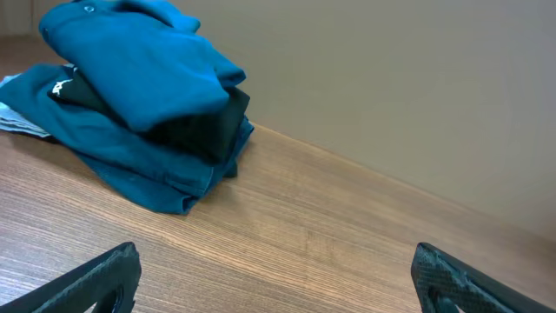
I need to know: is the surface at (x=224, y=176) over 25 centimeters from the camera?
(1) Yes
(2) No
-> (1) Yes
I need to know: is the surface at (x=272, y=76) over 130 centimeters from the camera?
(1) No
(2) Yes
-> (1) No
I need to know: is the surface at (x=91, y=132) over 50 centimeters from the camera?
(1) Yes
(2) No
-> (2) No
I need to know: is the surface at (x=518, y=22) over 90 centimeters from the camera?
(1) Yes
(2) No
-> (2) No
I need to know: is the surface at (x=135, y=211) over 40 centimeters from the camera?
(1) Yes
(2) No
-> (2) No
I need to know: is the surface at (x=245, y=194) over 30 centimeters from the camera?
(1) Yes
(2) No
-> (1) Yes
